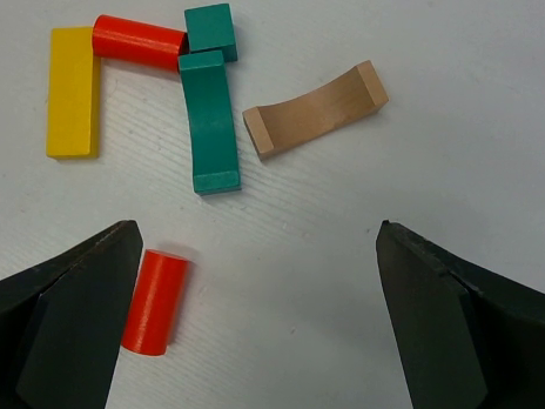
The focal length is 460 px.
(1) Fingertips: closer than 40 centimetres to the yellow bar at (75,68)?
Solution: yes
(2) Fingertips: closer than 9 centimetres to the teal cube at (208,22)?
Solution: no
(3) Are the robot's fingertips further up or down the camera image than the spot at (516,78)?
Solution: down
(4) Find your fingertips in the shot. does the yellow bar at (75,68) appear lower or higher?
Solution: higher
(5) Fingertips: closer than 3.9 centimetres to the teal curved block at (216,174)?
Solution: no
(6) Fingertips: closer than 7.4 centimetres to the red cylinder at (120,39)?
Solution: no
